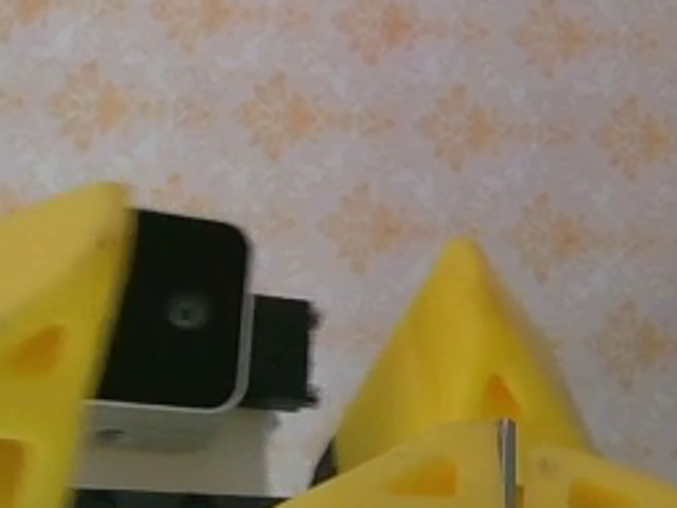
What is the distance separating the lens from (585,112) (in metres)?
0.70

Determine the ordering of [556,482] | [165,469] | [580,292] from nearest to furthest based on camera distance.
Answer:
[556,482]
[165,469]
[580,292]

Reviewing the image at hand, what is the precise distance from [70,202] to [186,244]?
0.10m

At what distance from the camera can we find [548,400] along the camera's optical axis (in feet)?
0.40

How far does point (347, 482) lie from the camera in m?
0.09

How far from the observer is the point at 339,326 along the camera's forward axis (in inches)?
27.82

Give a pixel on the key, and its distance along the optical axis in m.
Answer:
[509, 474], 0.085 m

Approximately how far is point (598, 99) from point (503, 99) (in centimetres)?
6.8

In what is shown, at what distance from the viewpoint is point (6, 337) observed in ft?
0.36

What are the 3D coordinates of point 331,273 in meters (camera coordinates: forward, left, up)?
(0.708, 0.003, -0.012)

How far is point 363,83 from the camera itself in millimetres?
712

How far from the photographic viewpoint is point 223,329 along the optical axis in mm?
214

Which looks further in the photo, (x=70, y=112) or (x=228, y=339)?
(x=70, y=112)

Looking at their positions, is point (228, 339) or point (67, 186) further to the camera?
point (67, 186)

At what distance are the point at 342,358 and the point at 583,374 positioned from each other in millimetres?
161

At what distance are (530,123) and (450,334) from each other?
0.59 m

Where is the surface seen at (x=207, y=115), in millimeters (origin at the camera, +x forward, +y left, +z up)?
(715, 87, 94)

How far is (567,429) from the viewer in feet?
0.40
